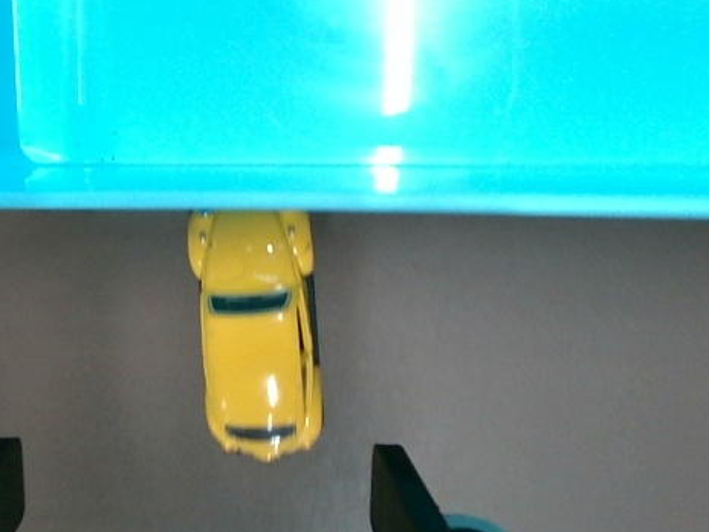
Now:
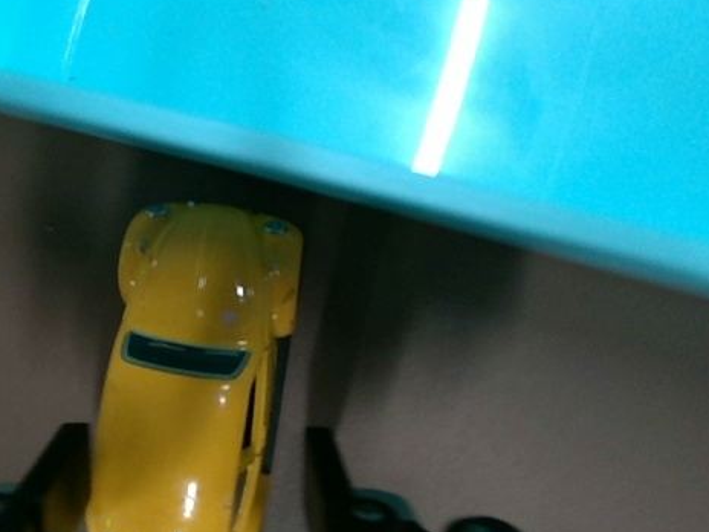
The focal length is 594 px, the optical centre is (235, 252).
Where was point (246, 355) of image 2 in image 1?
[288, 294]
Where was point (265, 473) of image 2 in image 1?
[316, 365]
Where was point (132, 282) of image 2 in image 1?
[200, 262]
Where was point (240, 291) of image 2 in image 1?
[272, 249]
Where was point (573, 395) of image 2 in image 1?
[511, 262]
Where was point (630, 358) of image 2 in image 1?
[543, 228]
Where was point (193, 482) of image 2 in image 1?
[274, 378]
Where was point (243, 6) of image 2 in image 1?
[223, 51]
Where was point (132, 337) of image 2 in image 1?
[212, 299]
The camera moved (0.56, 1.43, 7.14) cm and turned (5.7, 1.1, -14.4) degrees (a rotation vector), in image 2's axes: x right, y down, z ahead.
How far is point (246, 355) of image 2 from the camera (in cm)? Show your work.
In image 1: (288, 294)
Lens distortion: small
Corrected for the turn = (288, 294) rotated by (-5.7, -1.1, 14.4) degrees = (258, 364)
Shift in x = 258 - 246 = 12 px
Pixels from centre = 258 - 235 = 23 px
Depth = (focal length * move right - pixels from centre * move ahead) / shift = (594 * 0.56 - 23 * 7.14) / 12 = (332.64 - 164.22) / 12 = 168.42 / 12 = 14.0 cm
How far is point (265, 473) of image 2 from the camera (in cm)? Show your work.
In image 1: (316, 365)
Lens distortion: small
Corrected for the turn = (316, 365) rotated by (-5.7, -1.1, 14.4) degrees = (268, 442)
Shift in y = 442 - 473 = -31 px
Pixels from centre = 442 - 252 = 190 px
Depth = (focal length * move down - pixels from centre * move ahead) / shift = (594 * 1.43 - 190 * 7.14) / (-31) = (849.42 - 1356.6) / (-31) = -507.18 / (-31) = 16.4 cm
